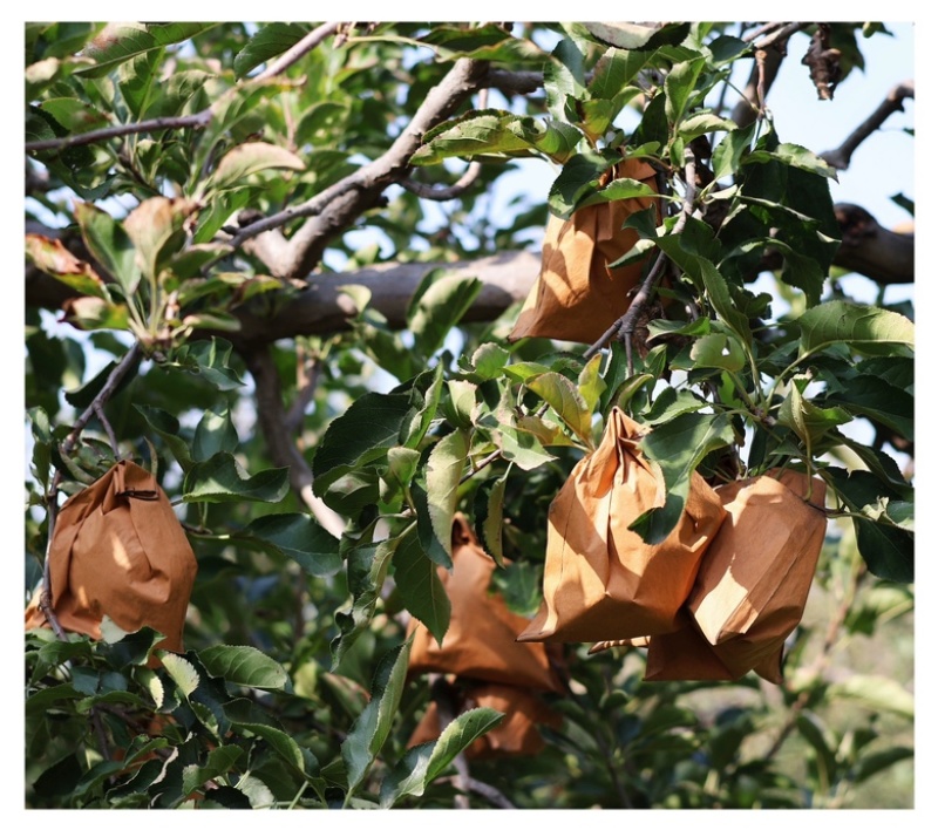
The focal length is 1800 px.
[request] Give an estimate of the distance between the green leaf at (x=375, y=716) and the brown paper bag at (x=617, y=553).
[reply] 0.24 m.
[request] How far does the brown paper bag at (x=617, y=553) extend at its longest?
[reply] 0.14 m.
[request] I need the length of the green leaf at (x=375, y=716).
[reply] 0.12 m.
[request] In this image, which is closer: the green leaf at (x=375, y=716) or the thick tree branch at (x=362, y=181)?
[reply] The green leaf.
[request] Measure the width of the thick tree branch at (x=362, y=181) from the image.
[reply] 0.03 m.
[request] need distance the thin twig at (x=58, y=476) to the shaded leaf at (x=233, y=482)
[reply] 0.13 m.
